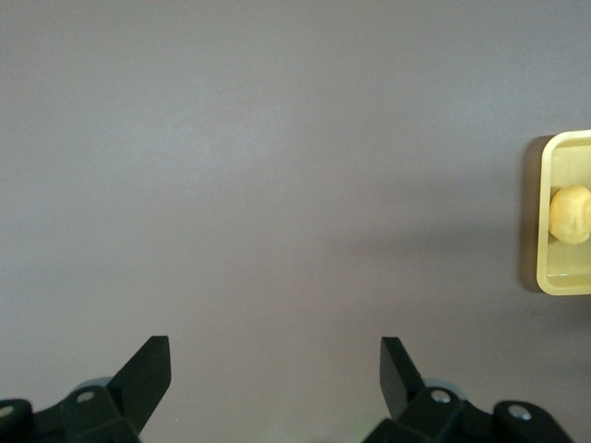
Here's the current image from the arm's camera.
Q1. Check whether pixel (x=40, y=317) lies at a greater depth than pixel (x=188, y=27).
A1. yes

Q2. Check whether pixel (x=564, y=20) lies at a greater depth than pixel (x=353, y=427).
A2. no

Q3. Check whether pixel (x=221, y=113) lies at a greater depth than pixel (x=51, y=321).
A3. no

